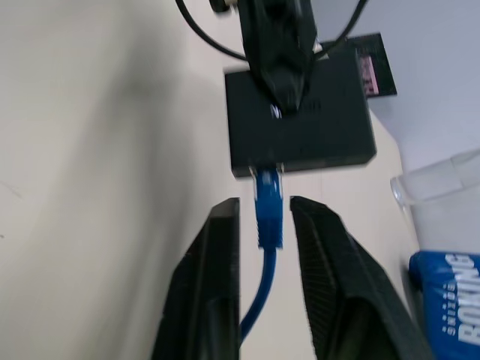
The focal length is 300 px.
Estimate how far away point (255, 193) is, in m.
0.12
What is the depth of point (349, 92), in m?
0.12
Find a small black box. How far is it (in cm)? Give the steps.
Position in the image: (328, 134)
Edges: (228, 121), (367, 105)
Size in the image = √((367 − 228)² + (121 − 105)²) = 140 px
Actual size ≈ 5.4 cm
Depth = focal length × actual size / size in the image = 300 × 5.4 / 140 = 11.6 cm
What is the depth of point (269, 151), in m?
0.12
